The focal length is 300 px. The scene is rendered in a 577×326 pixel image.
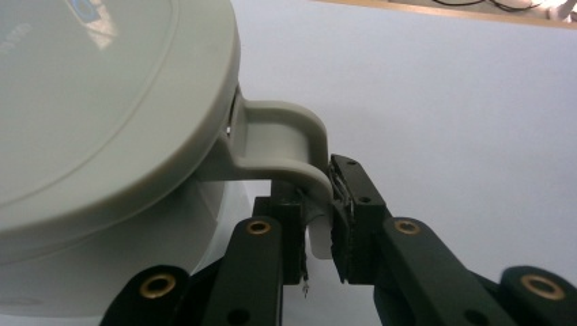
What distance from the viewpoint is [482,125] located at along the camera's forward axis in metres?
0.190

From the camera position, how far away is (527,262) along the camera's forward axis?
142 millimetres

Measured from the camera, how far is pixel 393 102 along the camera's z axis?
0.206 meters

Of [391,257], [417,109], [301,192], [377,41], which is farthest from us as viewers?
[377,41]

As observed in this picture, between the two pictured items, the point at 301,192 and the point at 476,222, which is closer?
the point at 301,192

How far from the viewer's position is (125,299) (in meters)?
0.053

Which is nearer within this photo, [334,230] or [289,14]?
[334,230]

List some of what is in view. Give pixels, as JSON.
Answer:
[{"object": "side handle", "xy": [286, 143]}, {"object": "wide lid", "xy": [102, 102]}]

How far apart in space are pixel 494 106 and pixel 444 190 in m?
0.081

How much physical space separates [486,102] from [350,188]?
173 millimetres

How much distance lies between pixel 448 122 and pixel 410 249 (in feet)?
0.518

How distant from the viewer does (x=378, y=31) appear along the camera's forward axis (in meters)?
0.253

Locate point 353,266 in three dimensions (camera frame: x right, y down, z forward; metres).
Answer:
(0.017, 0.028, 0.078)

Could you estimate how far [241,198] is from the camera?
0.176 m

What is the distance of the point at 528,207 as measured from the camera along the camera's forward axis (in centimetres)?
15.8

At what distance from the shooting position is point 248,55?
9.70 inches

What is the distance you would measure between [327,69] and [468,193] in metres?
0.131

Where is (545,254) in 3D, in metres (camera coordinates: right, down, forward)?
(0.126, 0.045, 0.144)
